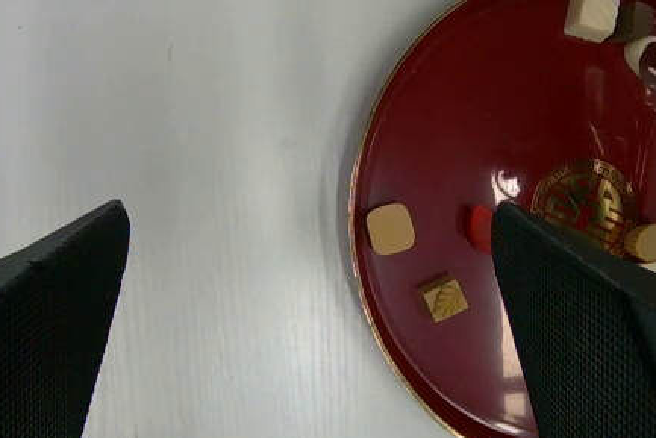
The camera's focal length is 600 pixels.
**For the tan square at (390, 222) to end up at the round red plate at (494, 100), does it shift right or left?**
Right

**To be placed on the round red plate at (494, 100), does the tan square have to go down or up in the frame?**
Up

